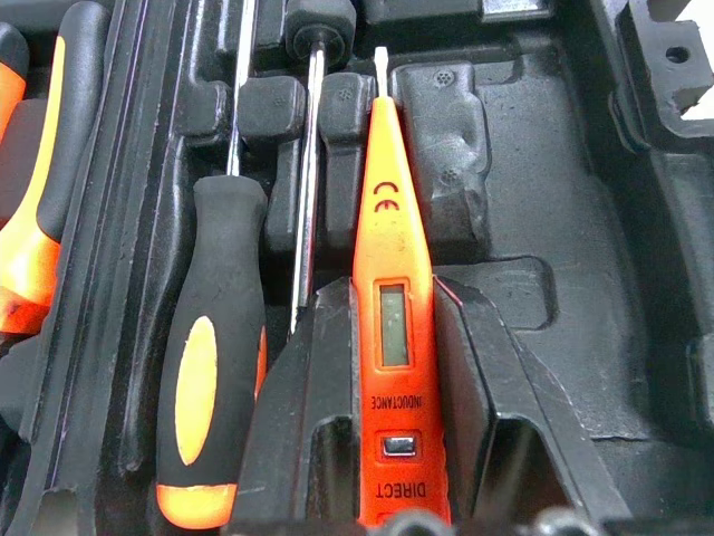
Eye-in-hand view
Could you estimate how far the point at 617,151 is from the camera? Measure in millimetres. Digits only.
109

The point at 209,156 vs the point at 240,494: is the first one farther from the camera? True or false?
true

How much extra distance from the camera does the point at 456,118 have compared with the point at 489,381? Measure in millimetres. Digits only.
45

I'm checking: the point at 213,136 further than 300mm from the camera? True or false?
false

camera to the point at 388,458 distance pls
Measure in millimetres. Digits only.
81

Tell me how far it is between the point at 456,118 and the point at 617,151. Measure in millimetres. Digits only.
41

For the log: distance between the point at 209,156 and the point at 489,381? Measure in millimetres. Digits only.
94

